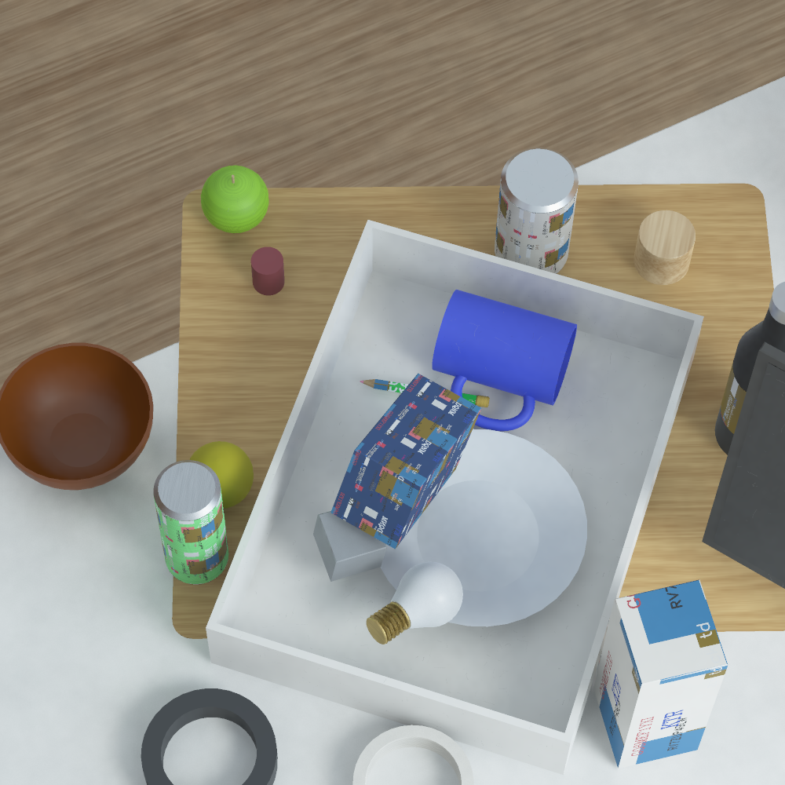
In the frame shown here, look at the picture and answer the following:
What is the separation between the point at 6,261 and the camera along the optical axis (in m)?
2.92

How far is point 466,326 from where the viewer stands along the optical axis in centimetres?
204.2

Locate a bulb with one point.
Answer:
(418,602)

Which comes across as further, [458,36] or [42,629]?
[458,36]

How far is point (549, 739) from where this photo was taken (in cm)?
187.6

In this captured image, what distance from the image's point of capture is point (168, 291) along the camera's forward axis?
2.90 m

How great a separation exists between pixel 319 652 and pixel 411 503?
16.6 centimetres

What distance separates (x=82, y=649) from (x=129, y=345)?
0.92 meters

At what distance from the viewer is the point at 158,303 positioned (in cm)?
289.2

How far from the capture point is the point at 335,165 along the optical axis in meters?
2.99

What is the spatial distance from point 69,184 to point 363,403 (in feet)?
3.25

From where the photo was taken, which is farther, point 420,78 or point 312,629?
point 420,78

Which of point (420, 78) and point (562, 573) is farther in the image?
point (420, 78)

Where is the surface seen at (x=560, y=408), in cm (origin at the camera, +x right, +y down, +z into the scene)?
(14.5, 1.4, 208.7)

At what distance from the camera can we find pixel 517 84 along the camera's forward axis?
3.04m

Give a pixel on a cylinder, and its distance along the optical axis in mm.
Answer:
(664, 247), 2113 mm

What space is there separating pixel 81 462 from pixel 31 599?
12.9cm

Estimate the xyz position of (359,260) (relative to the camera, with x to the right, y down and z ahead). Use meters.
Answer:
(-0.029, -0.113, 2.070)

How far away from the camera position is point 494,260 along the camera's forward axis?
6.796ft
